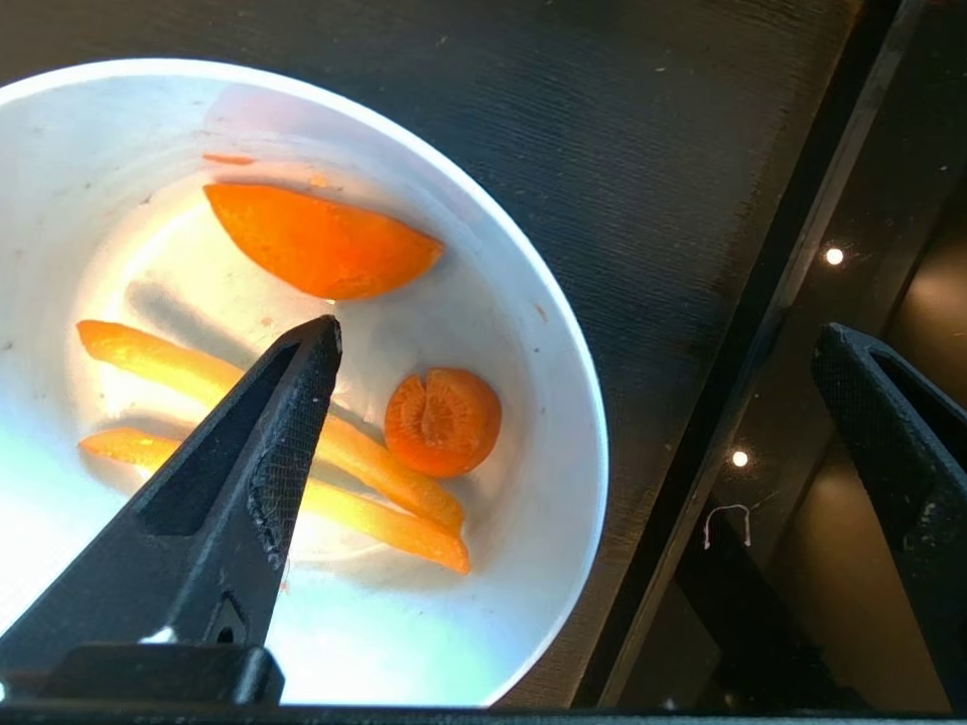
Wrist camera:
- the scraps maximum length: 0.04 m
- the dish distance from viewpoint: 0.11 m
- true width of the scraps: 0.02 m
